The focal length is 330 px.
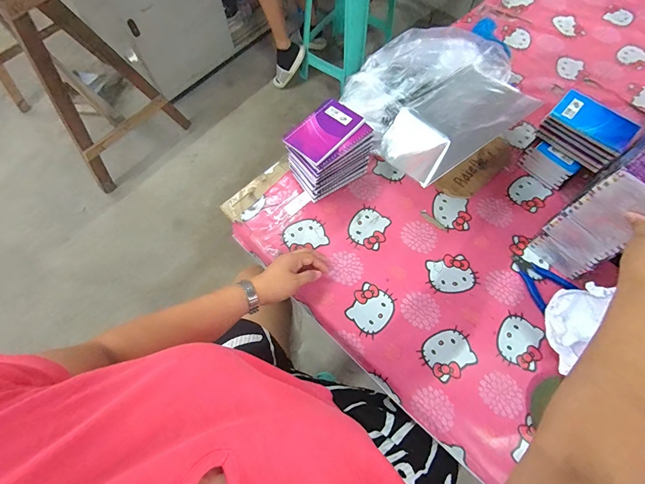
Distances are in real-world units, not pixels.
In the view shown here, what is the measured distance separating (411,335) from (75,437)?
0.47m

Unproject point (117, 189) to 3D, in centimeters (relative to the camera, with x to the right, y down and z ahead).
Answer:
(-92.1, -23.6, 148.4)

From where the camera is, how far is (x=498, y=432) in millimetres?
502

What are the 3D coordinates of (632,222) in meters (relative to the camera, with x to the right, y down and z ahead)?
(0.403, -0.026, 0.428)

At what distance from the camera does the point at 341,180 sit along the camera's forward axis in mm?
654

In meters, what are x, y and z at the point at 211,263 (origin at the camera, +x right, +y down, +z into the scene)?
(-0.466, 0.089, 1.380)

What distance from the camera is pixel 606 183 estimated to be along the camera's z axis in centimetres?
44.4

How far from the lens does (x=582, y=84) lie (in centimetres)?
75.5

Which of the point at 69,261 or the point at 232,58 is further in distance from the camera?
the point at 232,58

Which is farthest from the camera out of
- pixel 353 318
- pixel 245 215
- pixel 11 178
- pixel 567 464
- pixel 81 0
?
pixel 11 178

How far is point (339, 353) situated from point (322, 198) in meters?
0.75

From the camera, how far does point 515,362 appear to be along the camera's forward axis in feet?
1.76

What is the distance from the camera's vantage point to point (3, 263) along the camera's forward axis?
138.7 centimetres

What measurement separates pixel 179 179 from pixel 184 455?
58.96 inches

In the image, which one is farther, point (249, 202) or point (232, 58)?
point (232, 58)

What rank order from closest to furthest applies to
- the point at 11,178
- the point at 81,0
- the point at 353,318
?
the point at 353,318 < the point at 81,0 < the point at 11,178

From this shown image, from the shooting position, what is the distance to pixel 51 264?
1.35 m

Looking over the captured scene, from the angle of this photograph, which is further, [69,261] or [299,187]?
[69,261]

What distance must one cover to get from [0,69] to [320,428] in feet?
6.71

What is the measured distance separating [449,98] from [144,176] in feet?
4.60

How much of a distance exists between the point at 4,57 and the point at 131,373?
203.5 centimetres

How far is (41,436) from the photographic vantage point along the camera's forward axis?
0.634ft

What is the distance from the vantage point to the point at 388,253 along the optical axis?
2.016ft
